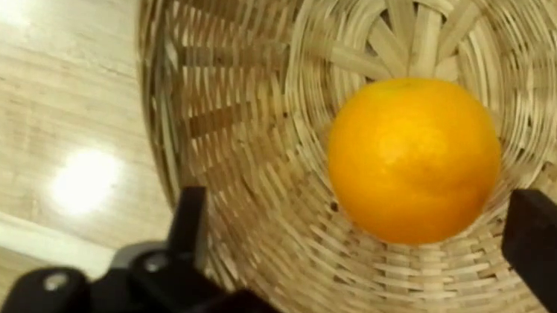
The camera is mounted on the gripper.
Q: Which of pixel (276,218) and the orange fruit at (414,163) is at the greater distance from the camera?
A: Pixel (276,218) is deeper.
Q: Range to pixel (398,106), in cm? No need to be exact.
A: 17 cm or so.
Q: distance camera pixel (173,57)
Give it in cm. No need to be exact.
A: Around 17 cm.
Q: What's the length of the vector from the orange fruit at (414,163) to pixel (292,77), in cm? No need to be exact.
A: 7 cm
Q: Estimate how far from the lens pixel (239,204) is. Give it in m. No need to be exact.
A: Depth: 0.20 m.
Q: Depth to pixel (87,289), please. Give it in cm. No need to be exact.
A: It's 10 cm away.
